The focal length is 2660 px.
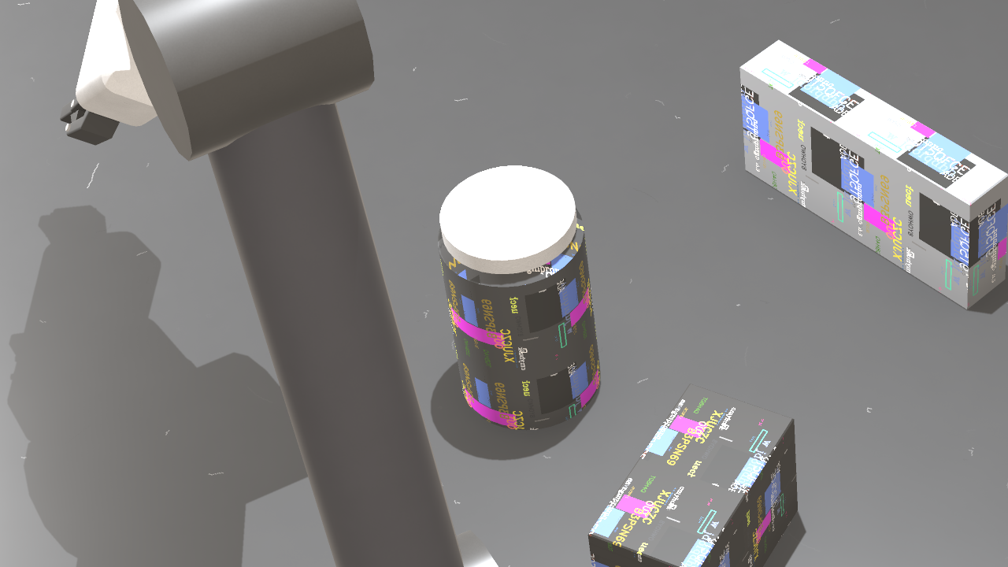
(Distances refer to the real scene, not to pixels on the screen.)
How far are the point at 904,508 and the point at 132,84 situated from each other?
502 mm

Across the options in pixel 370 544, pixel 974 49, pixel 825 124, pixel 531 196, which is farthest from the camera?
pixel 974 49

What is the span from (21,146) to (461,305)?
0.44 metres

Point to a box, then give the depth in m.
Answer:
(876, 173), 1.630 m

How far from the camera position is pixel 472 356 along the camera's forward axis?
1.57 metres

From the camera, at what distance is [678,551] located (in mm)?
1423

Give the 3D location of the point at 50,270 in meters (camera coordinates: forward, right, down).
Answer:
(1.748, -0.299, -0.009)

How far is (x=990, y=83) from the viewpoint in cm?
178.0

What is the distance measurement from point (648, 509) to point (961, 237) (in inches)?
11.44

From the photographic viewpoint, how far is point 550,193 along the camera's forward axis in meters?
1.53

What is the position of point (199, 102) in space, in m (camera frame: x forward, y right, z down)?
(1.126, -0.129, -0.077)

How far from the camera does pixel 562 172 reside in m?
1.76

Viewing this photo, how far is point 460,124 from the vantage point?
1.81m

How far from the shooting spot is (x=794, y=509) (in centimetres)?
153.1

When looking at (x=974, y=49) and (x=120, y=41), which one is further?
(x=974, y=49)

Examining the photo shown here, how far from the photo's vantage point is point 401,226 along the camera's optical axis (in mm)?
1742

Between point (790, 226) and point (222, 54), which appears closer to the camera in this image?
point (222, 54)

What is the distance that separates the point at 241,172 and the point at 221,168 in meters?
0.01
